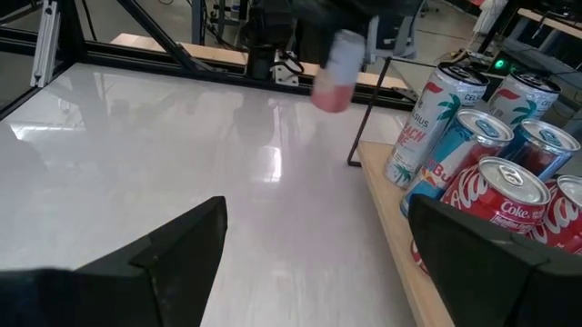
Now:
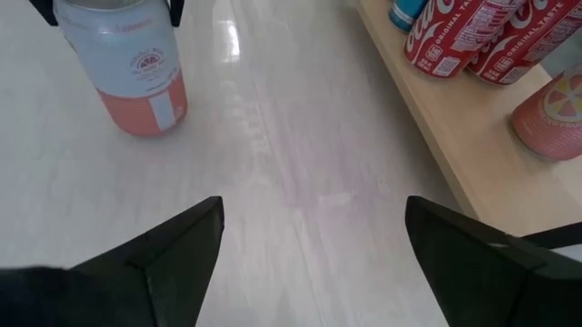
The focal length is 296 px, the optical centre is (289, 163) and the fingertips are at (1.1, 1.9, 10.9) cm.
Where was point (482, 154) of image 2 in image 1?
out of view
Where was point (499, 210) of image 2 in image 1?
out of view
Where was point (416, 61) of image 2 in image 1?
[420, 263]
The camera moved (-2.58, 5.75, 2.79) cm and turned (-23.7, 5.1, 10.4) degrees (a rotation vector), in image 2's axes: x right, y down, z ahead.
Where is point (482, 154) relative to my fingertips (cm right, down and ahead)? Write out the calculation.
In image 1: out of view, so can't triangulate
Depth by eye ≈ 25.3 cm
Right of the camera ≈ 16.7 cm
Down from the camera ≈ -0.7 cm
From the fingertips = (right, down, depth) − fingertips = (16.7, -0.7, 25.3) − (1.1, 1.9, 10.9) = (15.6, -2.6, 14.4) cm
Between the fingers? no
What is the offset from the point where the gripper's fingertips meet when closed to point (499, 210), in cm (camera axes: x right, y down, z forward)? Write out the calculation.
In image 1: out of view, so can't triangulate
Depth by eye ≈ 22.7 cm
Right of the camera ≈ 16.3 cm
Down from the camera ≈ 3.7 cm
From the fingertips = (right, down, depth) − fingertips = (16.3, 3.7, 22.7) − (1.1, 1.9, 10.9) = (15.2, 1.8, 11.8) cm
Between the fingers? no
